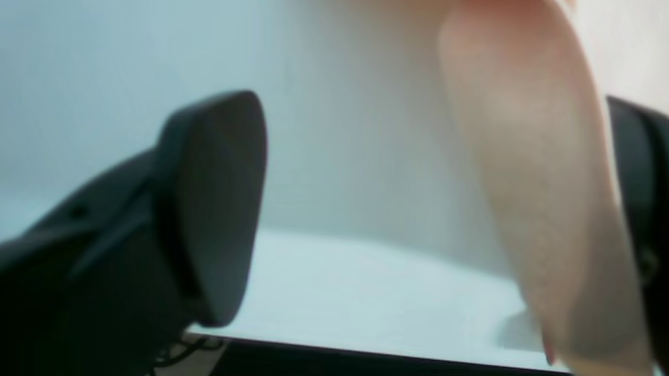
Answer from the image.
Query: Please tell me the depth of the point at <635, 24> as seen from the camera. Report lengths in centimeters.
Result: about 18.9 cm
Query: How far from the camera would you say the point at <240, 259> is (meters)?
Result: about 0.106 m
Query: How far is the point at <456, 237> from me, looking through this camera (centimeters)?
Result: about 21.9 cm
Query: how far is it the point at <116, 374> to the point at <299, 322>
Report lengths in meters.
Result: about 0.162 m
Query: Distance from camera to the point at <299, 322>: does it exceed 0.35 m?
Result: nope
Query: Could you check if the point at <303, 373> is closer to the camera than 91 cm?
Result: yep
